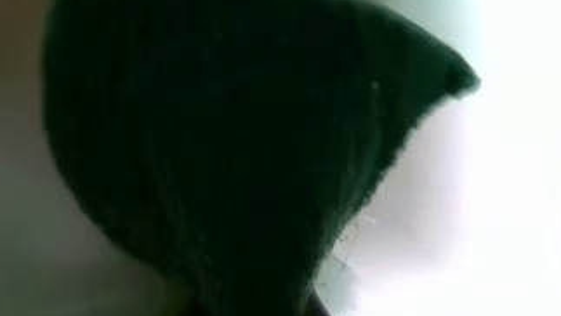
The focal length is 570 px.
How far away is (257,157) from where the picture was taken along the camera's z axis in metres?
0.09

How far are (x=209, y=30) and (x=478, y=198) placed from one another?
7.8 cm

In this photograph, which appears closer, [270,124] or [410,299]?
[270,124]

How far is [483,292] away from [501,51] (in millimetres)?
56

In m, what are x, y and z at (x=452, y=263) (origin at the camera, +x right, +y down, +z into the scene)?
(0.039, 0.023, 0.132)

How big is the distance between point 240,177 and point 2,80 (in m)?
0.05

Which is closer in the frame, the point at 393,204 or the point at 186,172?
the point at 186,172

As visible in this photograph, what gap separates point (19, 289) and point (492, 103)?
105mm

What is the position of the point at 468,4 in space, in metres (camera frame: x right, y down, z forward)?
(0.039, -0.032, 0.118)

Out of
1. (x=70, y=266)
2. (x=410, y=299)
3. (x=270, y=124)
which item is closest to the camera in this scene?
(x=270, y=124)

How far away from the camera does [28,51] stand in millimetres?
94

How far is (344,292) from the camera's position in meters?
0.12

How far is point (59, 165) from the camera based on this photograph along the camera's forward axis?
10.1 cm

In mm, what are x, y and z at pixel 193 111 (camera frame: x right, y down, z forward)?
(-14, -7, 89)

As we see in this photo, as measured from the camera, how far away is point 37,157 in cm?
10.2

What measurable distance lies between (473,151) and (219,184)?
0.07m

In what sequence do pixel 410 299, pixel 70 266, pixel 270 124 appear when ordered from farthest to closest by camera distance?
pixel 410 299 → pixel 70 266 → pixel 270 124

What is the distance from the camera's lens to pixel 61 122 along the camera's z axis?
3.78 inches

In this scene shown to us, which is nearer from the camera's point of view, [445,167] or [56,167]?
[56,167]

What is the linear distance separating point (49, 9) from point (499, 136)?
0.10 meters

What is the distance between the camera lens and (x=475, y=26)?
120 mm

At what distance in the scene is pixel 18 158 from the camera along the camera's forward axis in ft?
0.33

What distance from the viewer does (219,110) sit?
8.8cm
